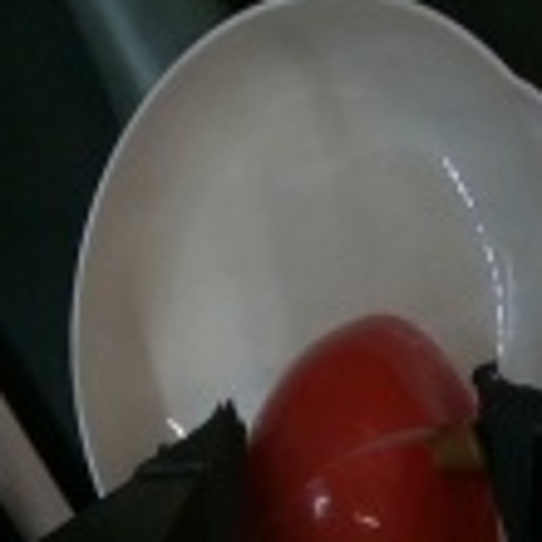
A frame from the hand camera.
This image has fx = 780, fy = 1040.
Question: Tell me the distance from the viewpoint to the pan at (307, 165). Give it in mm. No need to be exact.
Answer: 222

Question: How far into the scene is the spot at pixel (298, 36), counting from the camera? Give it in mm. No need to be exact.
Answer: 208

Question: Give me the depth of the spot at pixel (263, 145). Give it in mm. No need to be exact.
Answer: 220

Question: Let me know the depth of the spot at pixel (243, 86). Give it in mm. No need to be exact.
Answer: 212

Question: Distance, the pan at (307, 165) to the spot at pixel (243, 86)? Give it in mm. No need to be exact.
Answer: 25

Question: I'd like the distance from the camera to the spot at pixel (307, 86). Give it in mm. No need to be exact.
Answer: 216

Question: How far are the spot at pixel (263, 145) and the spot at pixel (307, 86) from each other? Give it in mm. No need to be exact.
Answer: 18

